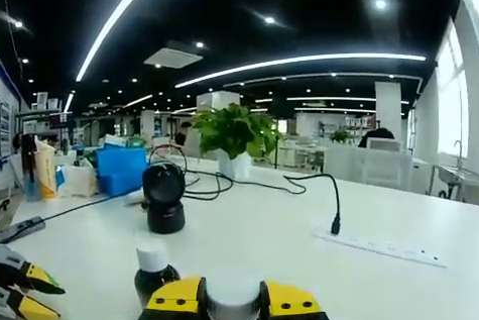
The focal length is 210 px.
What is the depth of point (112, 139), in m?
0.59
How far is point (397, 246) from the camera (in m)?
0.32
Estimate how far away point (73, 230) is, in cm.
35.8
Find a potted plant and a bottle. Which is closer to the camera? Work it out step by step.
Potted plant: at (238, 133), depth ≈ 79.2 cm
Bottle: at (155, 273), depth ≈ 17.1 cm
Compare the depths: 17.1 < 79.2
Answer: bottle
